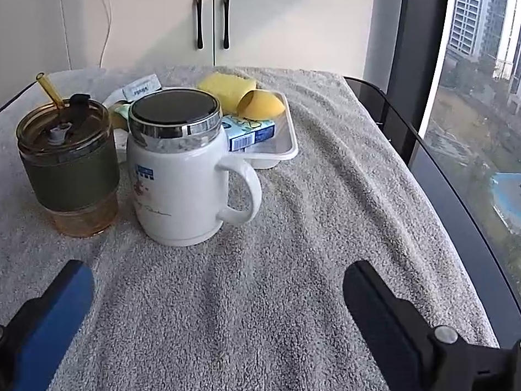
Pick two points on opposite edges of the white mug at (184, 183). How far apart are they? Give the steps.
Real size ≈ 10.5 cm
Edge pixels: (132, 198), (251, 166)
Apparent size = √((251 − 132)² + (198 − 166)²) = 123 px
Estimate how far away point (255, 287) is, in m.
0.26
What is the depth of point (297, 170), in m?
0.40
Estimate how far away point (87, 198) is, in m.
0.28
